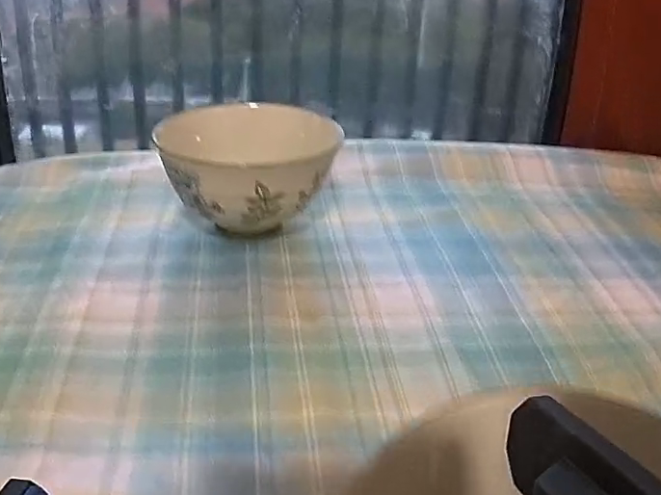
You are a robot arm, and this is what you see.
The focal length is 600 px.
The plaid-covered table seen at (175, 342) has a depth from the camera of 0.311 m.
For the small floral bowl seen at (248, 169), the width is 0.102 m.
